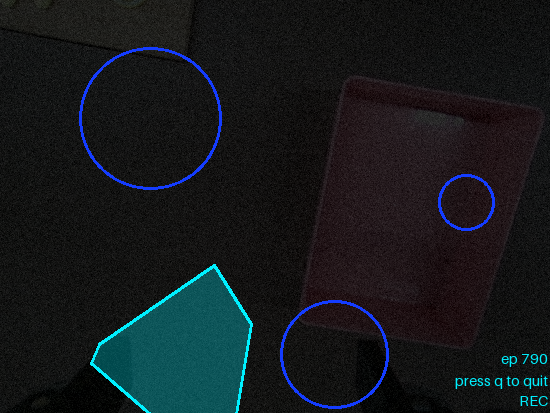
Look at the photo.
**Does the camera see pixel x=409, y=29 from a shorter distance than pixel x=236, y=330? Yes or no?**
yes

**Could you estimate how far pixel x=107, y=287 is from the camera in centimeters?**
I'd say 61.4 cm.

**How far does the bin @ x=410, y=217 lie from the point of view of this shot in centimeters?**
Approximately 57.7 cm.

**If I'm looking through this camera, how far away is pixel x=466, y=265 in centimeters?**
Pixel x=466, y=265 sits about 55.0 cm away.

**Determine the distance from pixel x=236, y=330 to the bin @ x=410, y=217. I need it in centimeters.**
roughly 32.8 cm

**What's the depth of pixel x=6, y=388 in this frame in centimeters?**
Roughly 65.7 cm.

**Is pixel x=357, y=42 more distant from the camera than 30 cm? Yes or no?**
yes

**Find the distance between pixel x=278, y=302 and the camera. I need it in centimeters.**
Somewhere near 61.4 cm.

